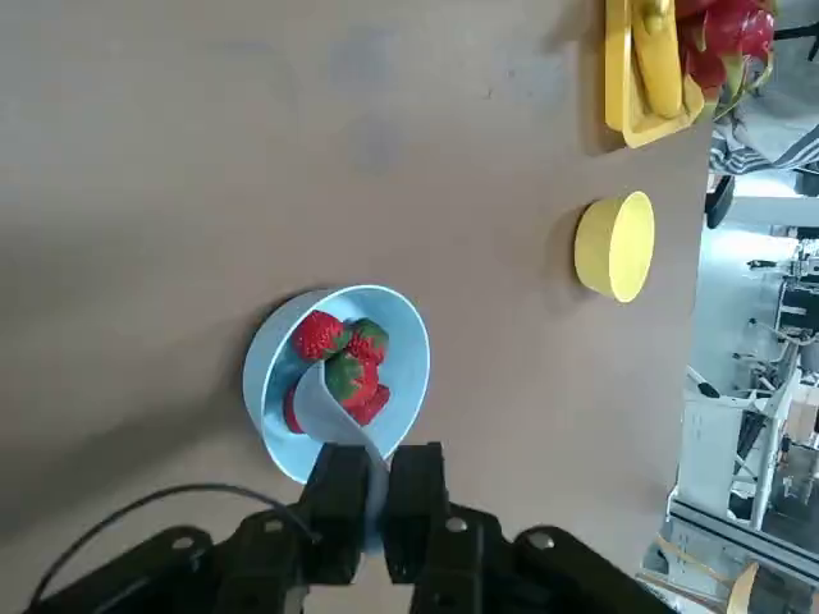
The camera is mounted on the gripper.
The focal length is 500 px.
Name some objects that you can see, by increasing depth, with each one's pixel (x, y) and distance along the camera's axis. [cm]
1. light blue bowl: [271, 366]; 25.6 cm
2. red strawberry: [320, 335]; 28.3 cm
3. red strawberry: [351, 380]; 29.0 cm
4. red strawberry: [288, 406]; 29.2 cm
5. red strawberry: [369, 342]; 30.5 cm
6. red strawberry: [364, 413]; 31.2 cm
7. yellow banana: [654, 31]; 42.9 cm
8. yellow cup: [614, 237]; 49.0 cm
9. yellow tray: [627, 111]; 49.8 cm
10. red dragon fruit: [719, 40]; 52.5 cm

